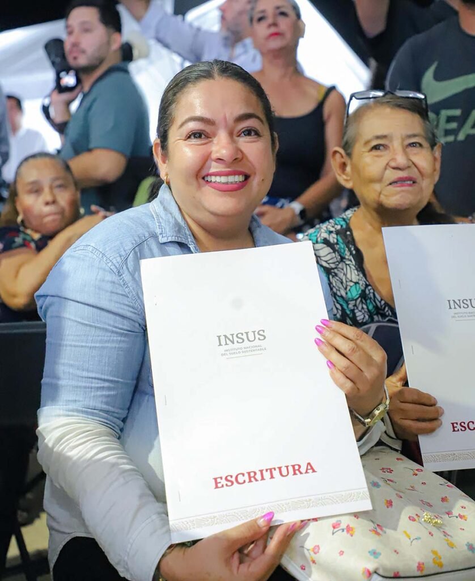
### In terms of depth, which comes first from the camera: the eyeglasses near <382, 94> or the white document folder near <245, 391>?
white document folder

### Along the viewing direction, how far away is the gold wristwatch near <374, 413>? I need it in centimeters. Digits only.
111.8

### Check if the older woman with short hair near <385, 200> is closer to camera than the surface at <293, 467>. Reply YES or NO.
NO

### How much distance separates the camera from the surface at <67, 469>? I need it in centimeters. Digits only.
104.8

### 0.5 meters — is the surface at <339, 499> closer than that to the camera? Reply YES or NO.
NO

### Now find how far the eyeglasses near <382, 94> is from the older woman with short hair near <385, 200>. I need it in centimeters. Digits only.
19.5

